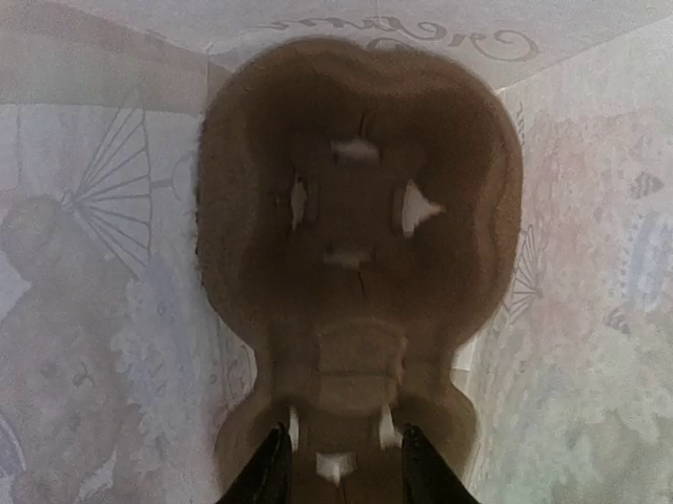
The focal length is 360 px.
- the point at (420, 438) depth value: 83 mm
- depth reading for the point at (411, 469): 72 mm
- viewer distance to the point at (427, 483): 64 mm
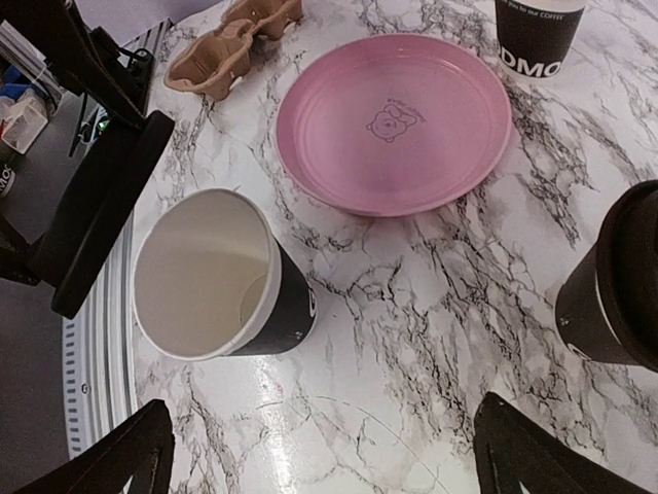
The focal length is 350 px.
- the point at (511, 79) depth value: 278 mm
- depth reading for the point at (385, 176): 273 mm
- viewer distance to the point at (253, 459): 227 mm
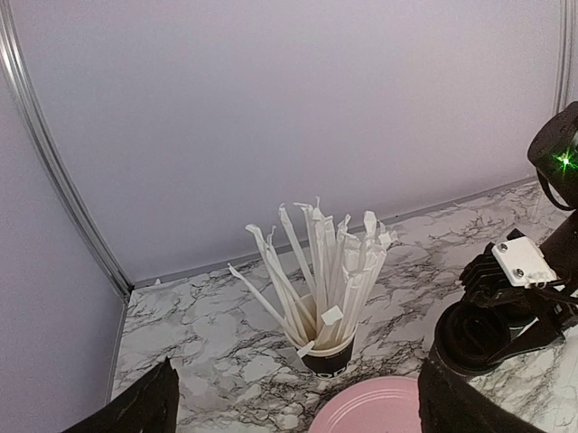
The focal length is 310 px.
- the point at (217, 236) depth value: 612 mm
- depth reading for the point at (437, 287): 476 mm
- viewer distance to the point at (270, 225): 620 mm
